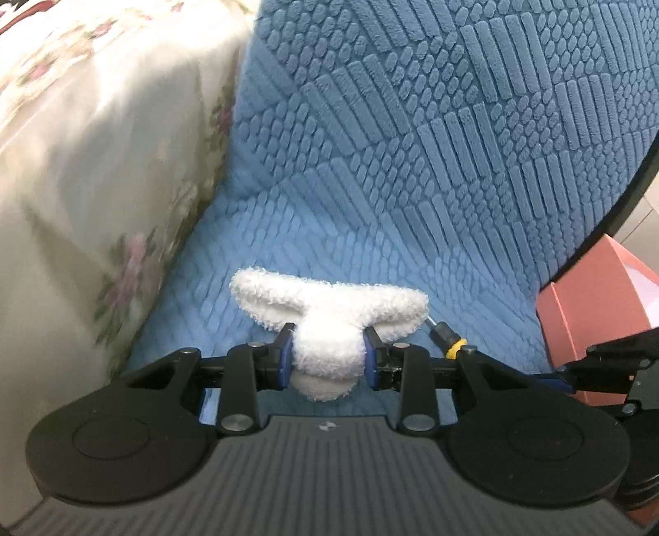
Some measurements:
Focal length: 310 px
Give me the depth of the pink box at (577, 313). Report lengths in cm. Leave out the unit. 23.2
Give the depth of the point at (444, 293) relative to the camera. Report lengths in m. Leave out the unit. 0.256
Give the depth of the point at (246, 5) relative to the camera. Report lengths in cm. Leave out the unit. 20.7
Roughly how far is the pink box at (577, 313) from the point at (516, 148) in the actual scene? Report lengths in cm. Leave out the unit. 17.8
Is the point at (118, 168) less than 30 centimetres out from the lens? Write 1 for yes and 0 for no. 1
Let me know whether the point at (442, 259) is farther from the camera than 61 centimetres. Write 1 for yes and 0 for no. 0
